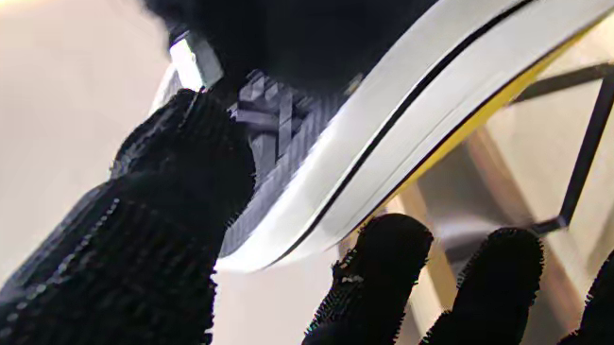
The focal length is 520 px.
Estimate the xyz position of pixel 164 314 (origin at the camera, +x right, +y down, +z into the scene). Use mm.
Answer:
(-17, 17, 67)

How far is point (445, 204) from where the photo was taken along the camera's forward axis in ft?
1.846

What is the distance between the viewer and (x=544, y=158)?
0.453 m

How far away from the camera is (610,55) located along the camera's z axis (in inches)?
11.99

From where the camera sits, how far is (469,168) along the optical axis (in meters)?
0.593

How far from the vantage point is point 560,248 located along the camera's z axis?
1.537 feet

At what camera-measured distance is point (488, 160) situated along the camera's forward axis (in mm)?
589

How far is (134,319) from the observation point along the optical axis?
65 mm

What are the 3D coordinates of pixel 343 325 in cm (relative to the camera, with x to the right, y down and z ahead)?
(0.9, 3.4, 11.6)

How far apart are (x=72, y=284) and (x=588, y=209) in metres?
0.417

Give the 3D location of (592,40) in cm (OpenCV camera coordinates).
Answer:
(19.3, -8.9, 32.4)

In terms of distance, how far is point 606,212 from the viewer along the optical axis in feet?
1.190

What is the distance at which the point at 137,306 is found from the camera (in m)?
0.066
